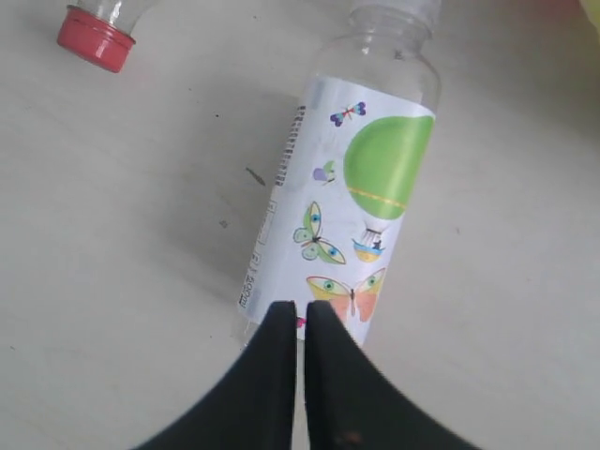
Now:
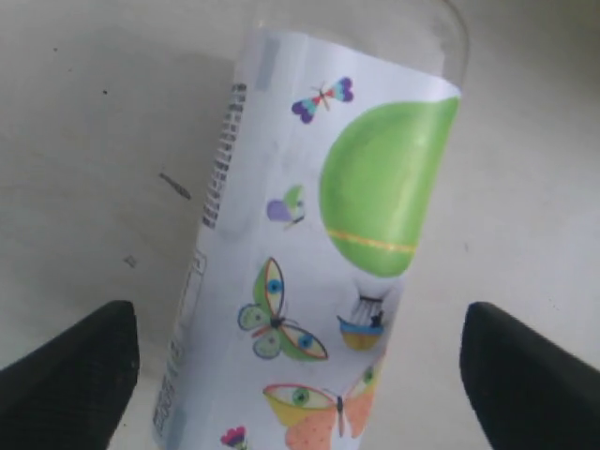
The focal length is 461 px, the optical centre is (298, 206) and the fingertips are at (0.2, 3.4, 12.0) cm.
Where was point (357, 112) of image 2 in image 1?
[368, 121]
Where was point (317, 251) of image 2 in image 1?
[341, 199]
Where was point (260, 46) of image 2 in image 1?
[314, 85]
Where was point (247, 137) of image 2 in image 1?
[303, 134]
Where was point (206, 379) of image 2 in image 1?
[273, 270]
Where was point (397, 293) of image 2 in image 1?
[392, 233]
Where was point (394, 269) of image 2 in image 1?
[389, 215]
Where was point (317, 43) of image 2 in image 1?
[346, 83]
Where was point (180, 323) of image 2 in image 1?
[259, 242]
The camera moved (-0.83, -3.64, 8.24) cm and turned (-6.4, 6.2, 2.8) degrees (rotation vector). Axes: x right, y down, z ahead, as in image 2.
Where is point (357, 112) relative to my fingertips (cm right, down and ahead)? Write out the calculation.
In image 1: (368, 121)
Lens distortion: small
With the camera's turn undone = (368, 121) rotated by (6.4, -6.2, -2.8) degrees = (313, 65)
Disparity in y = 65 − 112 = -47 px
Pixels from centre = 65 − 206 = -141 px
Depth = (focal length × move down − pixels from centre × move ahead) ÷ disparity = (461 × (-3.64) − (-141) × 8.24) ÷ (-47) = (-1678.04 − (-1161.84)) ÷ (-47) = -516.2 ÷ (-47) = 11.0 cm
Right of the camera = (x − centre x) × depth ÷ focal length = (357 − 298) × 11.0 ÷ 461 = 1.4 cm
Down from the camera = (y − centre y) × depth ÷ focal length = (112 − 206) × 11.0 ÷ 461 = -2.2 cm
From the fingertips = (right, down, depth) − fingertips = (1.4, -2.2, 11.0) − (0.2, 3.4, 12.0) = (1.2, -5.6, -1.0) cm
Between the fingers? no
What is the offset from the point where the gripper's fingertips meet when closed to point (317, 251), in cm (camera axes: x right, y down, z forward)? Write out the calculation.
In image 1: (341, 199)
Lens distortion: small
With the camera's turn undone = (341, 199) rotated by (6.4, -6.2, -2.8) degrees = (289, 146)
Disparity in y = 146 − 251 = -105 px
Pixels from centre = 146 − 206 = -60 px
Depth = (focal length × move down − pixels from centre × move ahead) ÷ disparity = (461 × (-3.64) − (-60) × 8.24) ÷ (-105) = (-1678.04 − (-494.4)) ÷ (-105) = -1183.64 ÷ (-105) = 11.3 cm
Right of the camera = (x − centre x) × depth ÷ focal length = (317 − 298) × 11.3 ÷ 461 = 0.5 cm
Down from the camera = (y − centre y) × depth ÷ focal length = (251 − 206) × 11.3 ÷ 461 = 1.1 cm
From the fingertips = (right, down, depth) − fingertips = (0.5, 1.1, 11.3) − (0.2, 3.4, 12.0) = (0.3, -2.3, -0.7) cm
Between the fingers? no
